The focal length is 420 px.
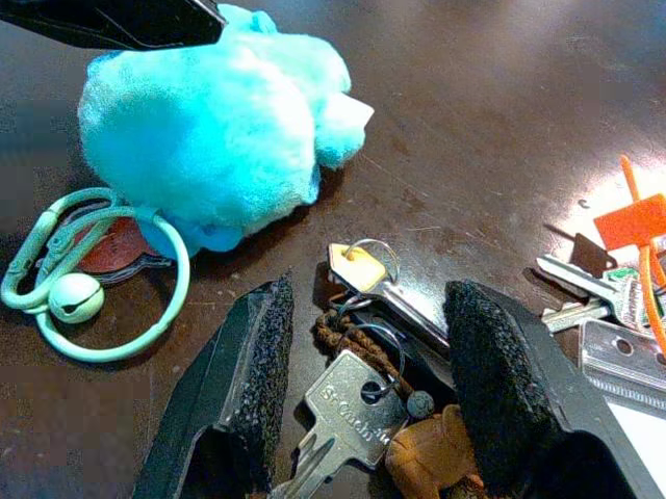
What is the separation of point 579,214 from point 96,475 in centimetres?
18.0

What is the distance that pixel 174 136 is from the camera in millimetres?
117

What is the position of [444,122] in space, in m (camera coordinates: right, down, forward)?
(0.052, -0.056, 0.195)

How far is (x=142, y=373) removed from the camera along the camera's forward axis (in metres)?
0.111

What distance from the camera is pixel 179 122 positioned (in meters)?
0.116

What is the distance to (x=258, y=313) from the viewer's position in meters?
0.090

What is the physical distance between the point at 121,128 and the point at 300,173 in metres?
0.050

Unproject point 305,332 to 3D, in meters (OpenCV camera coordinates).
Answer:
(-0.008, 0.026, 0.124)

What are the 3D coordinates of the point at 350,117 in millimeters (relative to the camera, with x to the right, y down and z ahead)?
(6, -43, 145)

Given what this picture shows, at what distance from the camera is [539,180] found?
180 millimetres

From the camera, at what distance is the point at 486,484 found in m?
0.082

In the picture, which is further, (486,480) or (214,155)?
(214,155)

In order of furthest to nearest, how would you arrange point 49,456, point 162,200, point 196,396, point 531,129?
point 531,129 → point 162,200 → point 49,456 → point 196,396

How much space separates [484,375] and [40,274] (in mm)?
116

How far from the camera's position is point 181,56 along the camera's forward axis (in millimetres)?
117

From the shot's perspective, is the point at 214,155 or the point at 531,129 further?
the point at 531,129

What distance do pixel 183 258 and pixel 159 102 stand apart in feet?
0.140

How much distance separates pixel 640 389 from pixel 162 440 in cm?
13.3

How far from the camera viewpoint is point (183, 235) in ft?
0.407

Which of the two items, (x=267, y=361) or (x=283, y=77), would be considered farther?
(x=283, y=77)

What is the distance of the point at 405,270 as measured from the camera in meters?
0.142

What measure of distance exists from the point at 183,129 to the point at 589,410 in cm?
11.1

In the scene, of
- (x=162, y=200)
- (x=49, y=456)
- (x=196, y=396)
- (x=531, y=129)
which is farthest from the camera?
(x=531, y=129)
